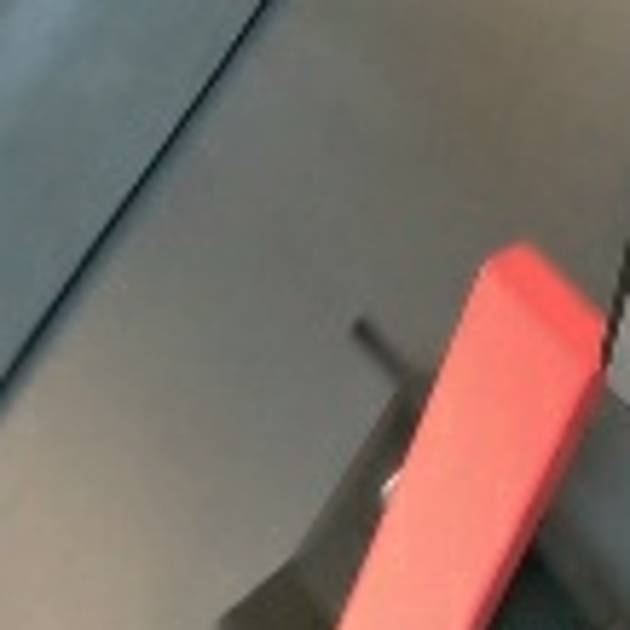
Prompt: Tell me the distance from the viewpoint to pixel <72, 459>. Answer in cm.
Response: 43.0

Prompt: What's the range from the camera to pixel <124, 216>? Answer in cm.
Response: 44.6

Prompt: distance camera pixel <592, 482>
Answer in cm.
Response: 34.7

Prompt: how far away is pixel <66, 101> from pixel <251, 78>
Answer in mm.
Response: 86

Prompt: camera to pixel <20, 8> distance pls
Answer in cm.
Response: 41.4

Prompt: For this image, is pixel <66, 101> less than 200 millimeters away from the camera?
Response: No

